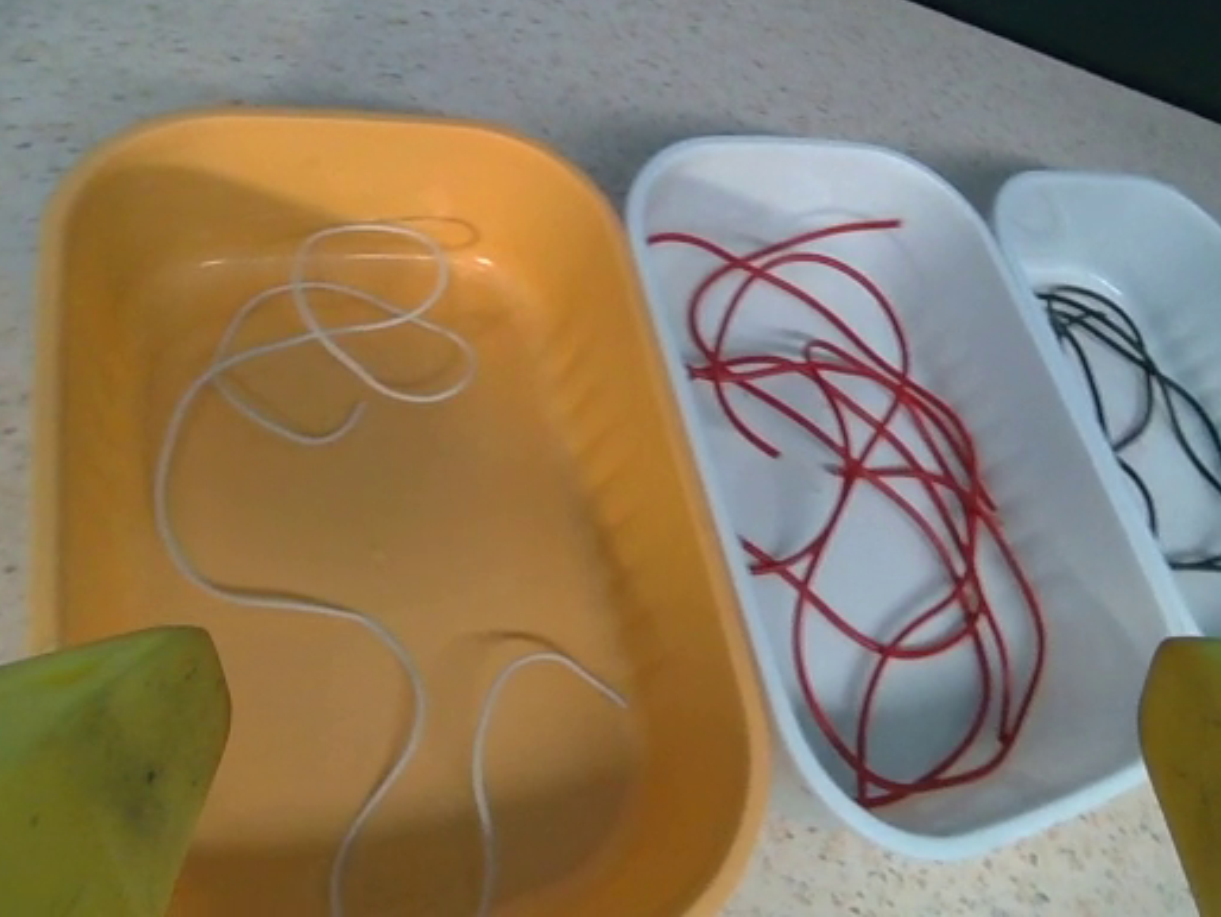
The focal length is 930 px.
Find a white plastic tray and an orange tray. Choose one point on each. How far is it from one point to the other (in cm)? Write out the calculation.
White plastic tray: pixel (732, 191), depth: about 36.7 cm
Orange tray: pixel (511, 519), depth: about 30.7 cm
Difference in the image plane: about 14.2 cm
Depth difference = 36.7 - 30.7 = 6.0 cm
Total distance = sqrt(difference in the image plane^2 + depth difference^2) = sqrt(14.2^2 + 6.0^2) = 15.4 cm
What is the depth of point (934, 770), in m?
0.314
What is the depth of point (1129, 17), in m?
0.582
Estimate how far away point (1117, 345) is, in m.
0.460
